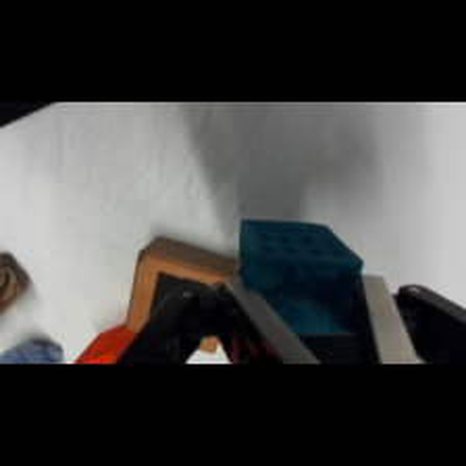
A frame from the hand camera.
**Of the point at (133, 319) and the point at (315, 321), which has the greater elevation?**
The point at (315, 321)

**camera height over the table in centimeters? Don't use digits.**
Twenty-three centimetres

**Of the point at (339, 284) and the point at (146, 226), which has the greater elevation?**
The point at (339, 284)

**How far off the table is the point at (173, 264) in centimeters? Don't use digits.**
Four centimetres

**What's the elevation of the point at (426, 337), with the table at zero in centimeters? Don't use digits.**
Fourteen centimetres

